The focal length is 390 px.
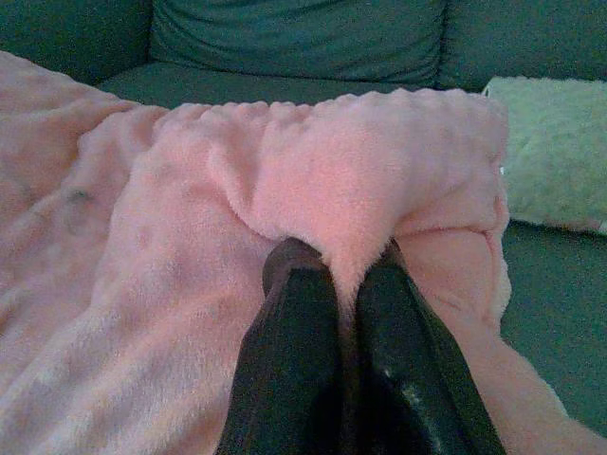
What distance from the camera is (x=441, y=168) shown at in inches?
4.67

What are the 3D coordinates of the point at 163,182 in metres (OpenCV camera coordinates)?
(-0.049, -0.015, 0.132)

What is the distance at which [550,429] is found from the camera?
72mm

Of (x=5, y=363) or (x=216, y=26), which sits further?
(x=216, y=26)

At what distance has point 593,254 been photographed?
0.300 m

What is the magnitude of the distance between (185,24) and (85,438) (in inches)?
27.76

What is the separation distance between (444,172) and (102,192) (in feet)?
0.426

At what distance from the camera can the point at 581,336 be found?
0.852ft

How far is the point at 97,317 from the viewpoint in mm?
95

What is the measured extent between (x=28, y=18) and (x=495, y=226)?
0.593 metres

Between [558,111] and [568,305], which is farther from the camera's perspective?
[558,111]

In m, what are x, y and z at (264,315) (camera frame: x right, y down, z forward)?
(-0.007, 0.016, 0.068)

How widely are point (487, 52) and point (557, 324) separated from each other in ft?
1.587

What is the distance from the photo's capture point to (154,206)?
0.125 m

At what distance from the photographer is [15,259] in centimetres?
12.9

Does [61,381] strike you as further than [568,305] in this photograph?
No

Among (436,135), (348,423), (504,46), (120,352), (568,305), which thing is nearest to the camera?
(348,423)

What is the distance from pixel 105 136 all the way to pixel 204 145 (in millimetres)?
67

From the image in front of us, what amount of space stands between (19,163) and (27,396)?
10.7cm

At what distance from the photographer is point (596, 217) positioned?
0.293m

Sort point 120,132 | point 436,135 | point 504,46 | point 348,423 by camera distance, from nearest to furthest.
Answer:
point 348,423 < point 436,135 < point 120,132 < point 504,46

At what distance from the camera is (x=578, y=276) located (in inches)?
11.40

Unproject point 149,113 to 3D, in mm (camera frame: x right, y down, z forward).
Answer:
(-76, -55, 185)
